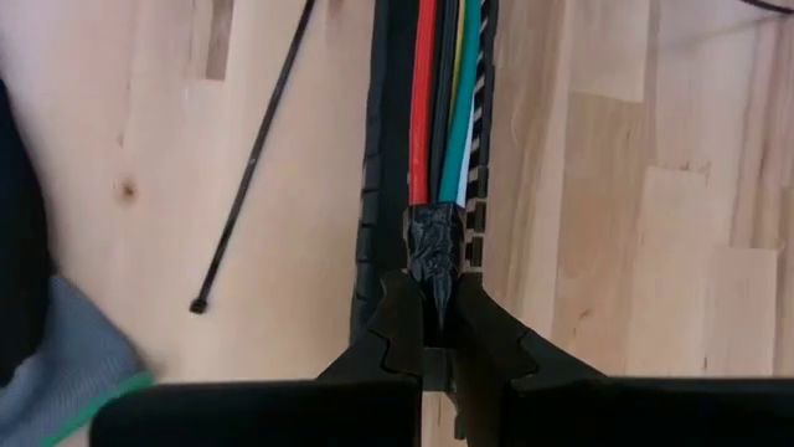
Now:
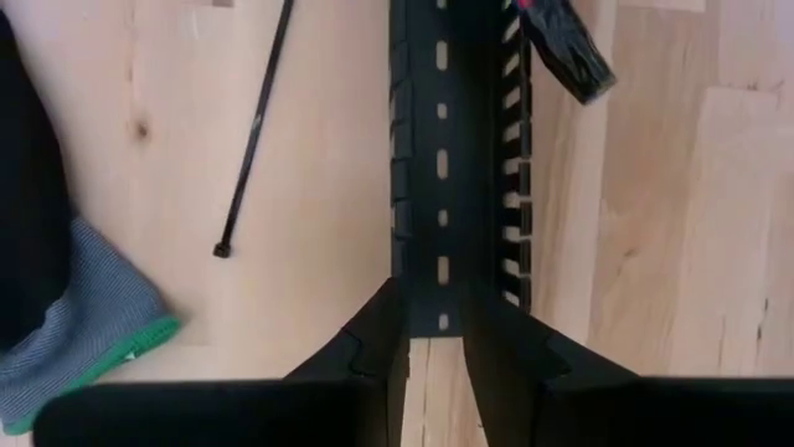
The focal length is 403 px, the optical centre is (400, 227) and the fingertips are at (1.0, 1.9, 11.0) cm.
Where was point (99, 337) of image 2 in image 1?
[69, 393]
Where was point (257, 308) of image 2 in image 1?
[231, 363]
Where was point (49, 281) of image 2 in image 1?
[23, 337]
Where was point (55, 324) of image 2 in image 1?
[24, 382]
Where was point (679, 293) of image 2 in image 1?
[629, 352]
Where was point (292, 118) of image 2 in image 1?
[276, 183]
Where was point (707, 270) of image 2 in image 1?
[653, 329]
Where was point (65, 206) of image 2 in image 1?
[45, 262]
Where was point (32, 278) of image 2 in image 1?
[7, 335]
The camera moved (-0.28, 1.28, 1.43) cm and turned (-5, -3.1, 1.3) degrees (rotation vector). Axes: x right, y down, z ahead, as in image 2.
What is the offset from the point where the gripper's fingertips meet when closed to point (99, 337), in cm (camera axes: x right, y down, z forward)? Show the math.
Match in image 1: (69, 393)
Lens distortion: small
Without the rotation = (69, 393) rotated by (5, 3.1, -1.3) degrees = (116, 354)
Shift in x = 116 - 99 = 17 px
Pixels from centre = 116 - 400 = -284 px
Depth = (focal length · move right - pixels from centre · move ahead) / shift = (403 · (-0.28) - (-284) · 1.43) / 17 = (-112.84 - (-406.12)) / 17 = 293.28 / 17 = 17.3 cm
Right of the camera ≈ -13.1 cm
Down from the camera ≈ 4.7 cm
Offset = (right, down, depth) - fingertips = (-13.1, 4.7, 17.3) - (1.0, 1.9, 11.0) = (-14.1, 2.8, 6.3) cm
Between the fingers? no
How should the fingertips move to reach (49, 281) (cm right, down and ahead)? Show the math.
Match in image 1: (23, 337)
Lens distortion: small
Without the rotation = (23, 337) rotated by (5, 3.1, -1.3) degrees = (71, 304)
Shift in y = 304 - 281 = 23 px
Pixels from centre = 304 - 227 = 77 px
Depth = (focal length · move down - pixels from centre · move ahead) / shift = (403 · 1.28 - 77 · 1.43) / 23 = (515.84 - 110.11) / 23 = 405.73 / 23 = 17.6 cm
Right of the camera ≈ -15.6 cm
Down from the camera ≈ 2.4 cm
Offset = (right, down, depth) - fingertips = (-15.6, 2.4, 17.6) - (1.0, 1.9, 11.0) = (-16.6, 0.5, 6.6) cm
Between the fingers? no
